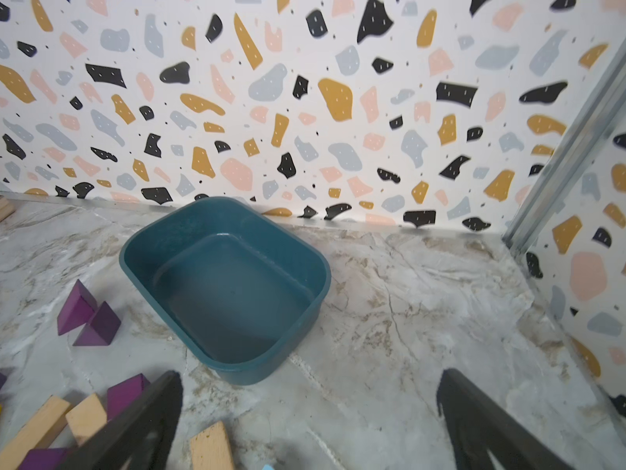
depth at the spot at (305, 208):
49.6 cm.
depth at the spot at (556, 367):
30.0 cm.
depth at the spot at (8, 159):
48.9 cm.
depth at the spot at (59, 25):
35.1 cm.
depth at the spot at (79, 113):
42.5 cm.
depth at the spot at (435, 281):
38.4 cm.
